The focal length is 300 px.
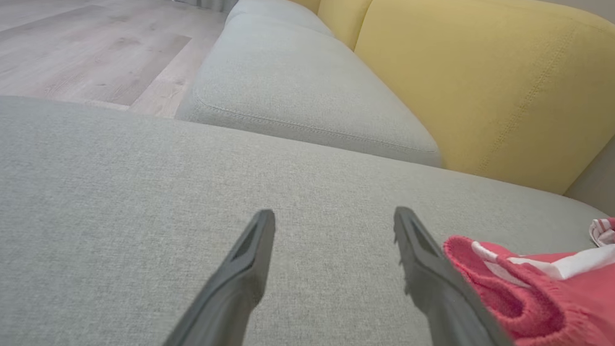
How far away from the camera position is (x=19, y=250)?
190mm

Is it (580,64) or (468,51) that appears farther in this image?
(468,51)

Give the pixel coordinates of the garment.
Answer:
(585,321)

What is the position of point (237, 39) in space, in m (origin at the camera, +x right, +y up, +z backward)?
(-0.200, 0.385, -0.912)

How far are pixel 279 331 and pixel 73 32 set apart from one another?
208.3 cm

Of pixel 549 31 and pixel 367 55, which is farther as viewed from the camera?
pixel 367 55

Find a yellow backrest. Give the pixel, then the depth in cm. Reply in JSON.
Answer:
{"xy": [493, 79], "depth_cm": 62.0}

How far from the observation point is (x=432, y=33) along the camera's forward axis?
878 mm

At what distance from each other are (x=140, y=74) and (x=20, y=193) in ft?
4.545

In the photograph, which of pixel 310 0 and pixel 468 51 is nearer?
pixel 468 51

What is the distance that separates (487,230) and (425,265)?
30.5 centimetres

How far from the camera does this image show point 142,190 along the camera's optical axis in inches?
10.10

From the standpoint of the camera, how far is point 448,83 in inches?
29.99

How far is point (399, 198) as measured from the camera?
337 millimetres

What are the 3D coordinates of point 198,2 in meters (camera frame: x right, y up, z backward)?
(-1.121, 1.768, -3.308)

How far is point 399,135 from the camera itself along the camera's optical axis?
640 millimetres

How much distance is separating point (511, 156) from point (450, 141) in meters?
0.145

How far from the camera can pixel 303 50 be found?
935 mm

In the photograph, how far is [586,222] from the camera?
438 millimetres
